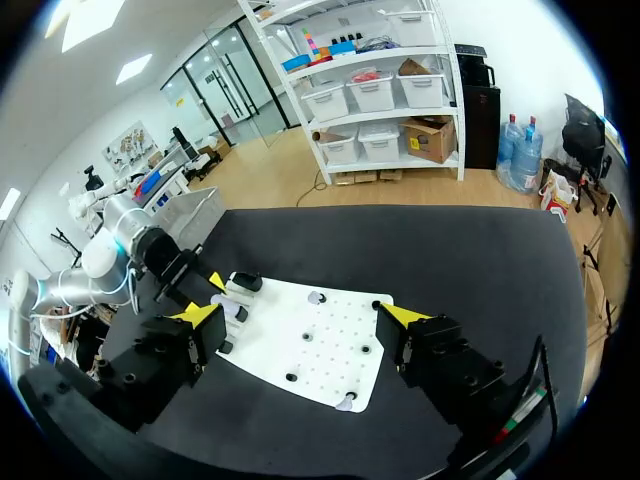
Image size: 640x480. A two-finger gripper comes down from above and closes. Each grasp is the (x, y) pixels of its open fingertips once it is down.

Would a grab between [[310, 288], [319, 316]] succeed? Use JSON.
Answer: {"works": true}

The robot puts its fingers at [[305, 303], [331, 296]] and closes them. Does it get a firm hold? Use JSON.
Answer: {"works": true}

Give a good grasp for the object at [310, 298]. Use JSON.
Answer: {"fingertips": [[301, 313], [331, 284]]}

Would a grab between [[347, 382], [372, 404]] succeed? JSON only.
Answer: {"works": false, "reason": "slips"}

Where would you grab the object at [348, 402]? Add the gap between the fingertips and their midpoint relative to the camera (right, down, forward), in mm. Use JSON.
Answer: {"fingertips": [[336, 395], [362, 409]], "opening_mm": 37, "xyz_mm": [47, 191, 178]}

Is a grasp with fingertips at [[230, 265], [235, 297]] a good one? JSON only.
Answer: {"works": false, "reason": "slips"}

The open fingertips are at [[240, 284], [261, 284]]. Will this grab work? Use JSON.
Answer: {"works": false, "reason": "too_narrow"}

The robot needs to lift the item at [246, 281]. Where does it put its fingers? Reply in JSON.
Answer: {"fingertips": [[246, 268], [257, 301]]}

